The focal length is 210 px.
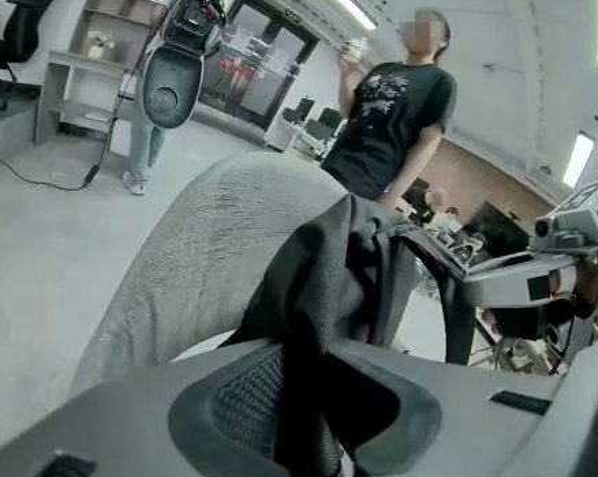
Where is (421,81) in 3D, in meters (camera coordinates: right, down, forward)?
(0.448, -0.582, 0.574)

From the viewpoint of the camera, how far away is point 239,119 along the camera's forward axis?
3.945 meters

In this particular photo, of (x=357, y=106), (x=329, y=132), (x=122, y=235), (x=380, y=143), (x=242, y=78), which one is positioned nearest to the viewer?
(x=380, y=143)

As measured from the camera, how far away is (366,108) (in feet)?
2.244

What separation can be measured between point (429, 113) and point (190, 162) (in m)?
2.130

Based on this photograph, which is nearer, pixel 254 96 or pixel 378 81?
pixel 378 81

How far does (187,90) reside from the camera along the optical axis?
0.898 m

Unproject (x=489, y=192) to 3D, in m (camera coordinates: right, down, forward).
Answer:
(3.745, -0.893, 3.112)

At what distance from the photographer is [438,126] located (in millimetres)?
576

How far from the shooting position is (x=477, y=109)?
249.1cm

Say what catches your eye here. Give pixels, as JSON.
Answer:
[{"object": "bag", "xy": [335, 274]}]

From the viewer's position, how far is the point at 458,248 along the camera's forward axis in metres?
2.255

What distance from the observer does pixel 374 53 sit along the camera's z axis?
2.817 meters

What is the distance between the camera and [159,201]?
1.267m

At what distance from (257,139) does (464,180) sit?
4561mm

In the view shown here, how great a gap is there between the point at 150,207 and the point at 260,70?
3.907 m

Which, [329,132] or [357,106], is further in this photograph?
[329,132]

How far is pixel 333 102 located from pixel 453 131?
9.396ft
